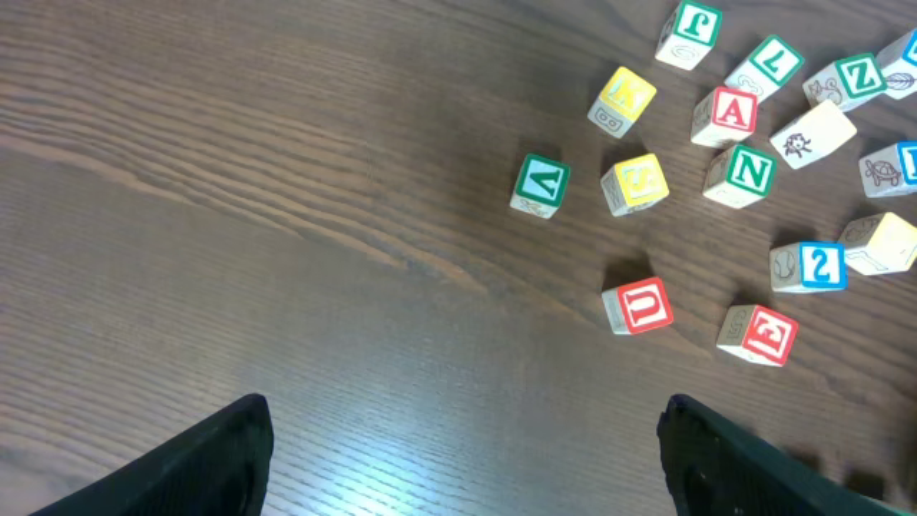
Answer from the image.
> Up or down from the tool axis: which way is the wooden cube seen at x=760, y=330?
down
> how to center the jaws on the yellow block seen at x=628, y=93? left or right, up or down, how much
0.112 m to the right and 0.034 m up
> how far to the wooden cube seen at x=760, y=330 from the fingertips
0.270 m
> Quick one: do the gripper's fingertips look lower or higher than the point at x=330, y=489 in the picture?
higher
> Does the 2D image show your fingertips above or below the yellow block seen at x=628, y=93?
below
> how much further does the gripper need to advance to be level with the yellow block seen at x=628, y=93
0.258 m
